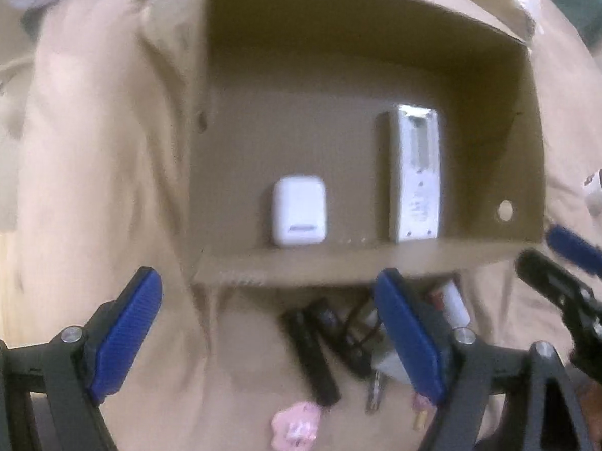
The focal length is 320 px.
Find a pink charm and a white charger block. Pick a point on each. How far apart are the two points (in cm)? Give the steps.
Pink charm: pixel (295, 425), depth ≈ 18.5 cm
White charger block: pixel (298, 200), depth ≈ 24.2 cm
Gap across the image ≈ 16.9 cm
Depth gap = 24.2 − 18.5 = 5.7 cm
Distance = √(gap across the image² + depth gap²) = √(16.9² + 5.7²) = 17.8 cm
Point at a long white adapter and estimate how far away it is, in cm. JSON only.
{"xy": [414, 126], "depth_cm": 25.9}
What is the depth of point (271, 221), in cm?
25.1
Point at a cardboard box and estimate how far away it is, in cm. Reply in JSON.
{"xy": [329, 23], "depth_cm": 21.8}
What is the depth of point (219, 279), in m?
0.151
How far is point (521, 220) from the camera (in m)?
0.216
